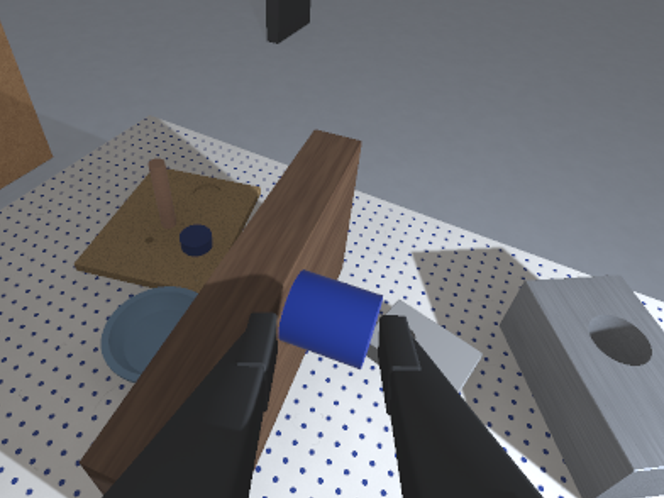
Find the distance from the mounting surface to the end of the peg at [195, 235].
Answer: about 10 millimetres
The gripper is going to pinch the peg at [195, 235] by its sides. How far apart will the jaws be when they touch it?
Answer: about 24 millimetres
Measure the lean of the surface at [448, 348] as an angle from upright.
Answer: about 90 deg
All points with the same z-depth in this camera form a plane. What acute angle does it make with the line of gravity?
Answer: about 47 deg
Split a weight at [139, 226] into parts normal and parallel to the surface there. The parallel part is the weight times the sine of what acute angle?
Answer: about 0 deg
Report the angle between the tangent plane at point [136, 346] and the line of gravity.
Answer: about 90 deg
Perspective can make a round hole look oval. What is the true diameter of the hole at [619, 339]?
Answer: about 34 millimetres
